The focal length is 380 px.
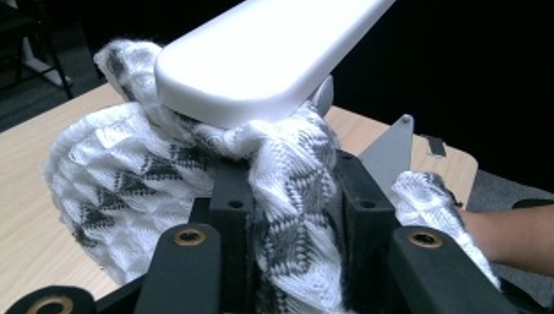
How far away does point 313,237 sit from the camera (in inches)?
3.27

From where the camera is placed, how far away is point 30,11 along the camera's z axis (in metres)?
1.46

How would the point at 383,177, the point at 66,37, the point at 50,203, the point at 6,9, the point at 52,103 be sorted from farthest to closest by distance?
the point at 66,37 > the point at 52,103 > the point at 6,9 > the point at 50,203 > the point at 383,177

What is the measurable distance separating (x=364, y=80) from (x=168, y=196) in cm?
124.0

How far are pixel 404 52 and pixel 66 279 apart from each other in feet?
3.58

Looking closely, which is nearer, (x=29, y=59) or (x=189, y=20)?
(x=189, y=20)

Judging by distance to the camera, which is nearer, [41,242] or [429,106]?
[41,242]

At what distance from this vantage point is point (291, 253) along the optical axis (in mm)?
81

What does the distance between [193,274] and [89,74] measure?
2.04 metres

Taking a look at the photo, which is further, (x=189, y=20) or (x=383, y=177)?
(x=189, y=20)

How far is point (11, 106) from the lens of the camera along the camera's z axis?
1.54 meters

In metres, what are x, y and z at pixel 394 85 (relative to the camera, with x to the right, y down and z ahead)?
(0.370, -0.227, 1.241)

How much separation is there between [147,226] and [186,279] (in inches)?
2.19

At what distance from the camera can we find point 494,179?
1389mm

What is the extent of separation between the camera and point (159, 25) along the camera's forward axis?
5.095 ft

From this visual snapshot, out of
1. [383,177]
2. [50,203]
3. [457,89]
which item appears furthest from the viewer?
[457,89]

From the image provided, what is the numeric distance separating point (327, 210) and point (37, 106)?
1809 mm

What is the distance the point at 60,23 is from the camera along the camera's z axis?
7.203 feet

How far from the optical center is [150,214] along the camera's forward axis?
0.11 metres

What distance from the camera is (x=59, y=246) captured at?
391 millimetres

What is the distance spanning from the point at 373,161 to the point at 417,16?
951mm

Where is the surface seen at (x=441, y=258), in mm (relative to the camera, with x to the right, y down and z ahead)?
(28, 17, 67)

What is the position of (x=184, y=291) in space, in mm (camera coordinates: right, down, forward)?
(-14, 20, 56)
